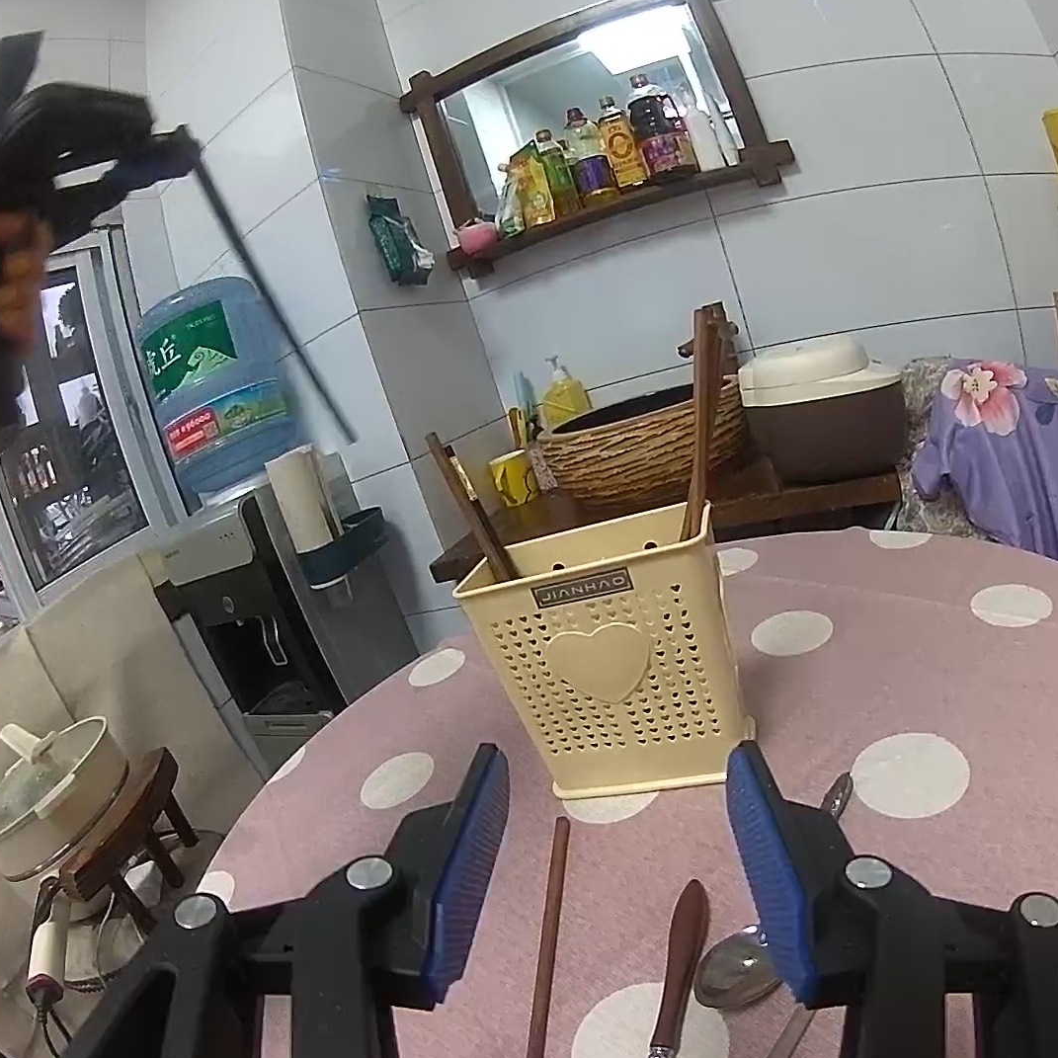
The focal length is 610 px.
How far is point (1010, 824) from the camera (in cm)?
24.4
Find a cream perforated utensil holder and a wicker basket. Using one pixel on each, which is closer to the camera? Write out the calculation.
Cream perforated utensil holder: pixel (618, 645), depth ~ 31.9 cm
Wicker basket: pixel (647, 439), depth ~ 88.3 cm
Comparison: 31.9 < 88.3
Closer to the camera: cream perforated utensil holder
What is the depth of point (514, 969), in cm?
26.4
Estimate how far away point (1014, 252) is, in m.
0.892
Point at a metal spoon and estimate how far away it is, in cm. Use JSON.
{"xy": [733, 971], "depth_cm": 22.6}
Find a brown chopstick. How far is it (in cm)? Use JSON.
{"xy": [540, 1012], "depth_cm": 23.7}
